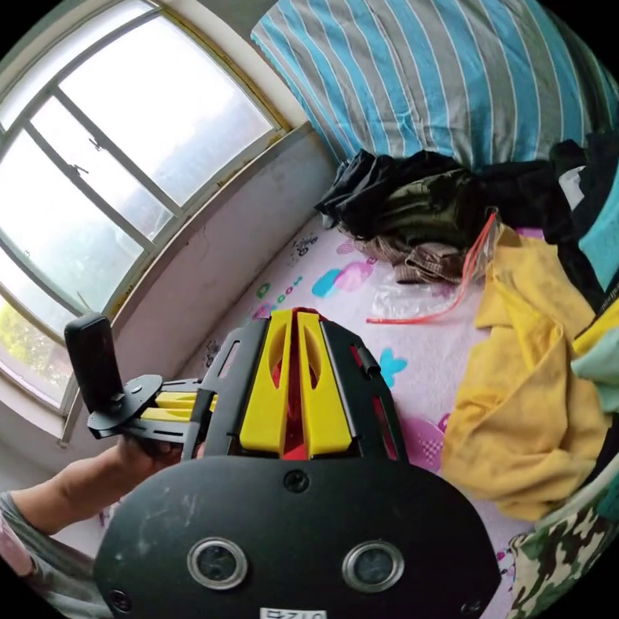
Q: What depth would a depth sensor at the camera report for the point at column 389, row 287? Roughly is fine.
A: 61 centimetres
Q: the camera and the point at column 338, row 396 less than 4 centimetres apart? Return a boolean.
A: false
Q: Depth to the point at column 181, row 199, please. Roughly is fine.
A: 96 centimetres
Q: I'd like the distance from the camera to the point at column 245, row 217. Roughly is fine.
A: 98 centimetres
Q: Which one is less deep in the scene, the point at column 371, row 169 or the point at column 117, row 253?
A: the point at column 371, row 169
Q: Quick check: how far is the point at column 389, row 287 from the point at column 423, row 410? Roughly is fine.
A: 35 centimetres
